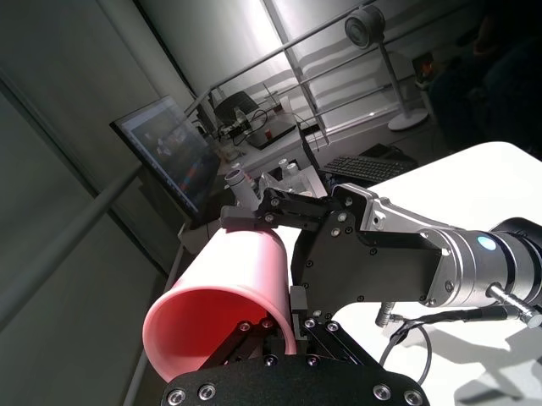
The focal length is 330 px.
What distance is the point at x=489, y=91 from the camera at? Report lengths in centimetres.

148.6 cm

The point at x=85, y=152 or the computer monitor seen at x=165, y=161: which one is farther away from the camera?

the point at x=85, y=152

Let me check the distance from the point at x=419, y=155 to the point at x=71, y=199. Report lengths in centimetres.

209.0 cm

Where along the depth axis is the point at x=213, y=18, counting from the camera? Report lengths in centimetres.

291.8 cm

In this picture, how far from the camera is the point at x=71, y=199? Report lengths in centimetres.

114.9 cm

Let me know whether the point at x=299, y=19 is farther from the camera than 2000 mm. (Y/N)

Y

